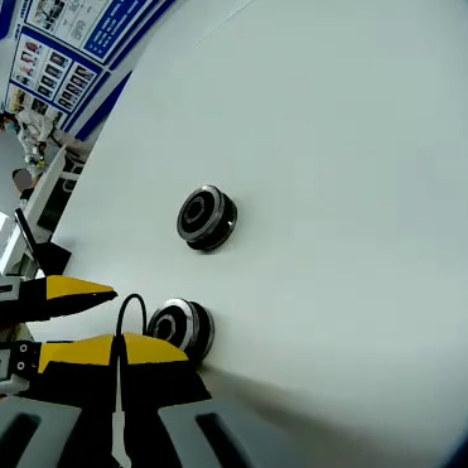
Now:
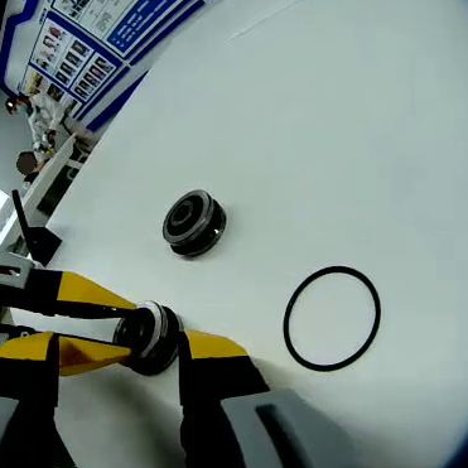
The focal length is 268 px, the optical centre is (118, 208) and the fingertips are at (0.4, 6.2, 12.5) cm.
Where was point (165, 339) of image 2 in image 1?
[199, 332]
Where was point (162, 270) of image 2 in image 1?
[182, 267]
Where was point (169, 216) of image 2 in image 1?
[182, 214]
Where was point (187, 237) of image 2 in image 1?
[203, 233]
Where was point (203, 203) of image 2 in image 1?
[214, 198]
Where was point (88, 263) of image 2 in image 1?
[101, 270]
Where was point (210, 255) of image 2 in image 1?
[225, 247]
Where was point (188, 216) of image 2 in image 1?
[201, 212]
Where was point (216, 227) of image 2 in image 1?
[229, 220]
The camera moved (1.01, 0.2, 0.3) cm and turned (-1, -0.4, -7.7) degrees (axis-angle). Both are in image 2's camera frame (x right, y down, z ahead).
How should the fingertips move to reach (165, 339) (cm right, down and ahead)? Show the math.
In image 1: (199, 332)
Lens distortion: too large to triangulate
Estimated depth ≈ 12.6 cm
Right of the camera ≈ 2.4 cm
Down from the camera ≈ 6.8 cm
From the fingertips = (right, down, depth) - fingertips = (2.4, 6.8, 12.6) - (0.4, 6.2, 12.5) = (2.0, 0.6, 0.1) cm
Would closing now pinch that exact spot? maybe
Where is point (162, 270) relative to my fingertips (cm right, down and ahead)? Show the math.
In image 1: (182, 267)
Lens distortion: too large to triangulate
Estimated depth ≈ 18.6 cm
Right of the camera = (x - centre x) × depth / focal length = (162 - 118) × 18.6 / 268 = 3.1 cm
Down from the camera = (y - centre y) × depth / focal length = (270 - 208) × 18.6 / 268 = 4.3 cm
From the fingertips = (right, down, depth) - fingertips = (3.1, 4.3, 18.6) - (0.4, 6.2, 12.5) = (2.7, -1.9, 6.1) cm
Would closing now pinch that exact spot? no
